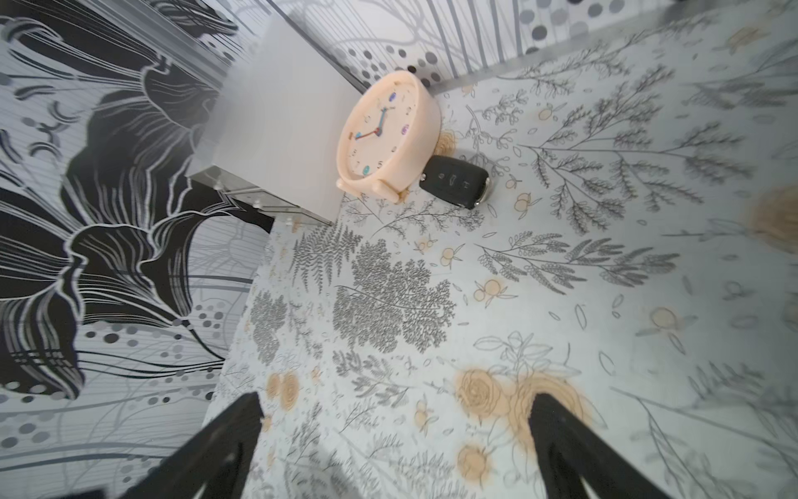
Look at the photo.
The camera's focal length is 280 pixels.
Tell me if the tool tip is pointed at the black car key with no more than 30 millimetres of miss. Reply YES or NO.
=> NO
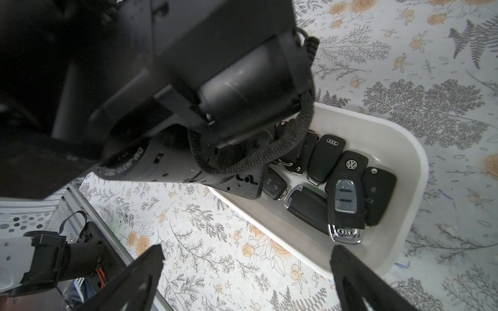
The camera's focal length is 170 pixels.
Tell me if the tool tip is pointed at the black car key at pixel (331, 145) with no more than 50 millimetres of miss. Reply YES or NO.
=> NO
